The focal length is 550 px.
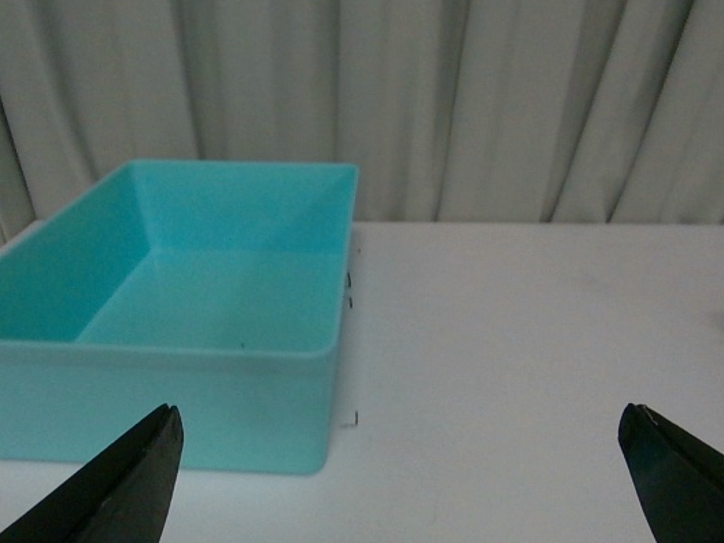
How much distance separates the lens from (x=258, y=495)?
0.350 metres

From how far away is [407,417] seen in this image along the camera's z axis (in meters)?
0.422

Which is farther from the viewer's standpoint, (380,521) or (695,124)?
(695,124)

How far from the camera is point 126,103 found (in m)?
0.573

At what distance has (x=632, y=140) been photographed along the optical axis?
0.626 m

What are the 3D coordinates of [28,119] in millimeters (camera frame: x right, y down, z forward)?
(-358, -162, 577)

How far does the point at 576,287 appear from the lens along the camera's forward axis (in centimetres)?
62.9

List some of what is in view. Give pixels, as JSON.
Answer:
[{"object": "bin", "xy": [125, 383]}]

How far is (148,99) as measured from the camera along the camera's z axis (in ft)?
1.876

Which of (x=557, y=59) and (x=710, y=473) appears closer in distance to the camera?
(x=710, y=473)

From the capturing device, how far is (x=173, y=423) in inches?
3.78

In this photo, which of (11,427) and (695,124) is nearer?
(11,427)

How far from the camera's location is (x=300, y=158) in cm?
62.0

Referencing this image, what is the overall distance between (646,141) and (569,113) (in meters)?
0.092

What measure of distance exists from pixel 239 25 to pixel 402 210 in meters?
0.262

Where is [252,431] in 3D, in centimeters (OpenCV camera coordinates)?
(-6.5, 9.4, 31.8)

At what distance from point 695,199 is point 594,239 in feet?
0.380

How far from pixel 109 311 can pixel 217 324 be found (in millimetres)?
116
